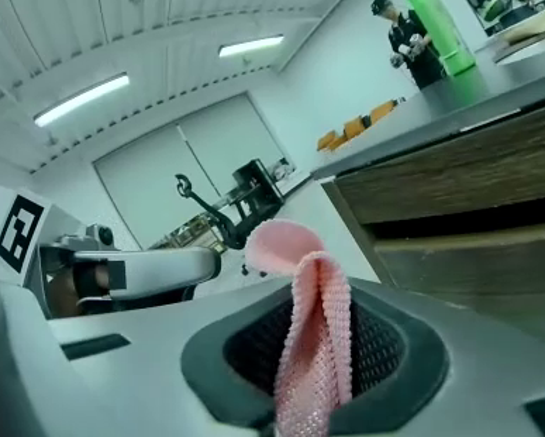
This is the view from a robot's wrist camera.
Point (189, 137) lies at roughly 152.8 inches from the camera.
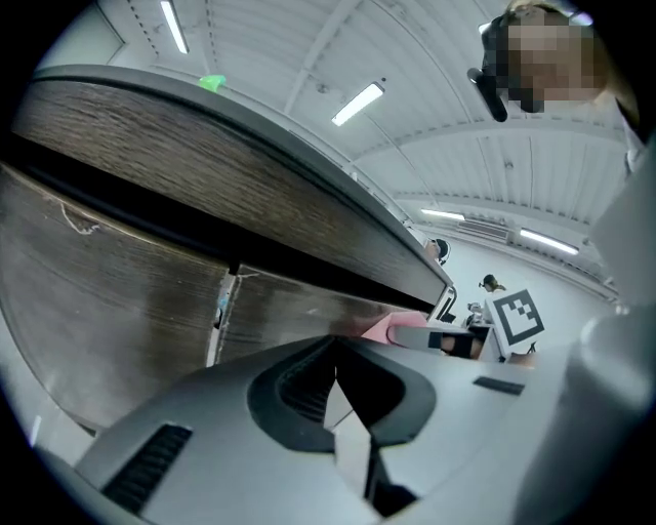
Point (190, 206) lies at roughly 2.7 inches from the camera.
